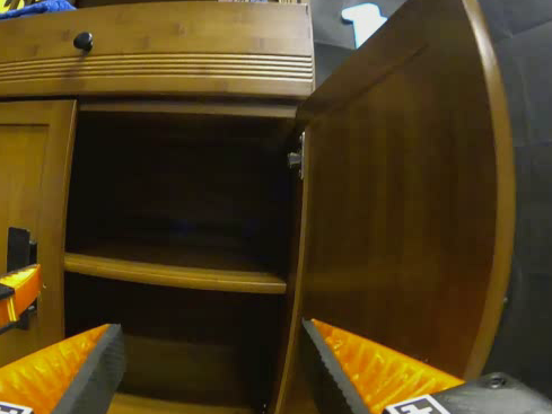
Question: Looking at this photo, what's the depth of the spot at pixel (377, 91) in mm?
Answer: 220 mm.

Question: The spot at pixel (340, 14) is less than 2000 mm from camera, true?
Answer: Yep.

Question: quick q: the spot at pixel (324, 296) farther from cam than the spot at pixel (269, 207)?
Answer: Nope.

